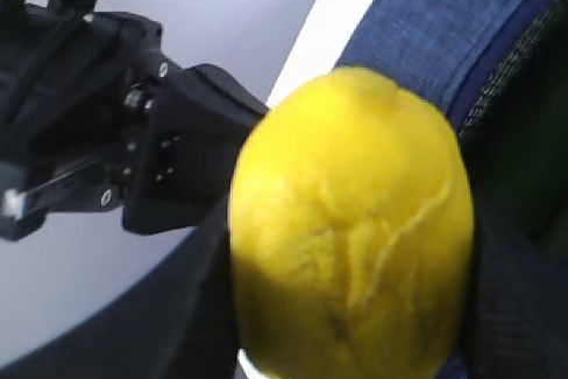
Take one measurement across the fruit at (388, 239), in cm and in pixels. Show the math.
Real span ≈ 4.2 cm
Edges: (231, 239), (473, 239)
Span in the image = 473 - 231 = 242 px
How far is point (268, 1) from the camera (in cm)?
65.9
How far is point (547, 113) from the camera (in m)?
0.269
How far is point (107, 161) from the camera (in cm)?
20.8
